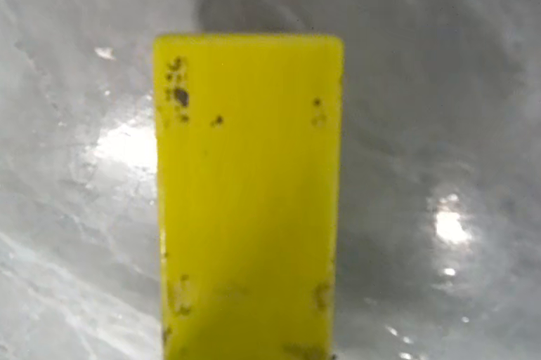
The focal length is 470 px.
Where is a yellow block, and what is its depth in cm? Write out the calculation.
Location: (246, 91)
Endpoints: (163, 295), (332, 295)
Size in pixels = 332 - 163 = 169 px
Actual size ≈ 2.7 cm
Distance from the camera = focal length × actual size / size in pixels = 470 × 2.7 / 169 = 7.5 cm
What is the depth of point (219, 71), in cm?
7.0
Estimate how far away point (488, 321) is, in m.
0.101
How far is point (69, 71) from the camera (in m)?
0.099
